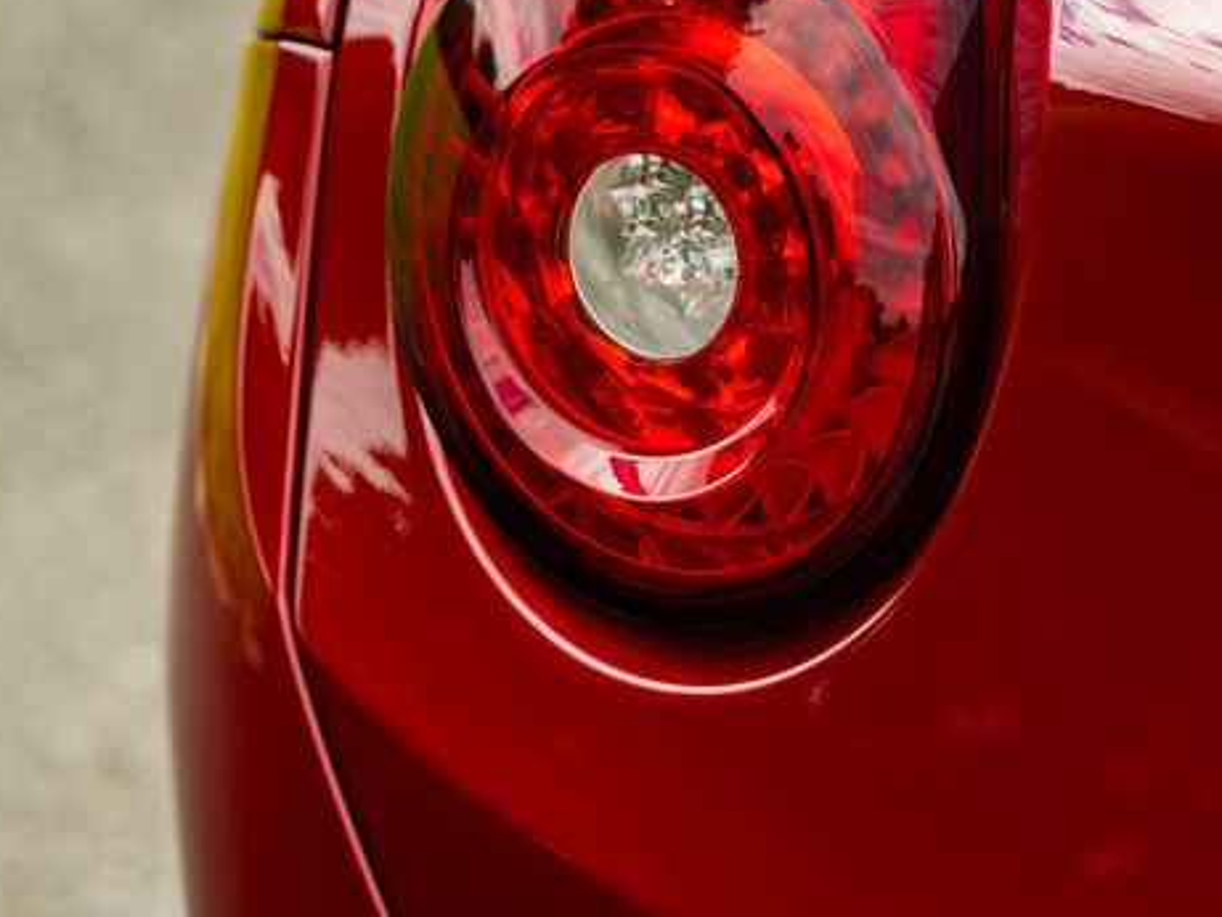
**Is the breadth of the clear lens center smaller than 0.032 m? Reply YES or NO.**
NO

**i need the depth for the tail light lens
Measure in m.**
1.04 m

